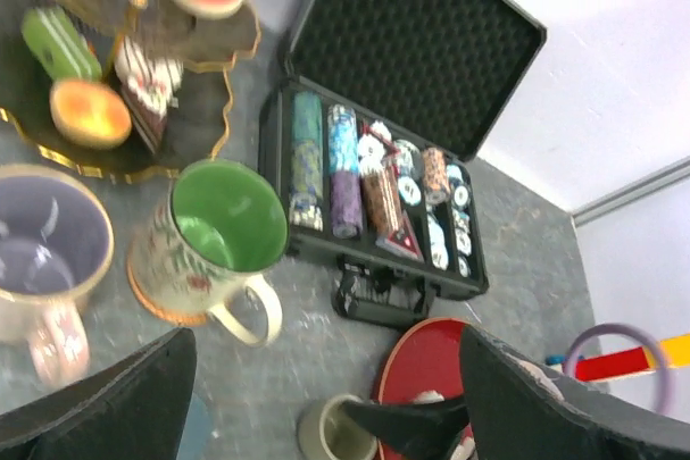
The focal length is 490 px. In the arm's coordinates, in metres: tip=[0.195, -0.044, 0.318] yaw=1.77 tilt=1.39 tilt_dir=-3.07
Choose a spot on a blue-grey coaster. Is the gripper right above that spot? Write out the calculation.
Blue-grey coaster: at (198, 428)
Where the gripper would land: (104, 448)
Error right in the image ≈ 0.074 m
Error up in the image ≈ 0.022 m
Image right, in the arm's axes = (cos(yaw), sin(yaw)) = (cos(1.77), sin(1.77)) = (-0.198, 0.980)
Image up, in the arm's axes = (-sin(yaw), cos(yaw)) = (-0.980, -0.198)
Move = error right · image right + error up · image up = 0.074 · (-0.198, 0.980) + 0.022 · (-0.980, -0.198) = (-0.036, 0.068) m
Goal = tip + move = (0.195, -0.044) + (-0.036, 0.068) = (0.159, 0.024) m
Length of the move = √((-0.036)² + 0.068²) = 0.077 m
Lined up (within 0.02 m)? 0.077 ≥ 0.02, so no
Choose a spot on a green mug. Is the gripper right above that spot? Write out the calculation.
Green mug: at (212, 239)
Where the gripper would land: (104, 448)
Error right in the image ≈ 0.058 m
Error up in the image ≈ 0.195 m
Image right, in the arm's axes = (cos(yaw), sin(yaw)) = (cos(1.77), sin(1.77)) = (-0.198, 0.980)
Image up, in the arm's axes = (-sin(yaw), cos(yaw)) = (-0.980, -0.198)
Move = error right · image right + error up · image up = 0.058 · (-0.198, 0.980) + 0.195 · (-0.980, -0.198) = (-0.203, 0.018) m
Goal = tip + move = (0.195, -0.044) + (-0.203, 0.018) = (-0.008, -0.026) m
Length of the move = √((-0.203)² + 0.018²) = 0.204 m
Lined up (within 0.02 m)? 0.204 ≥ 0.02, so no
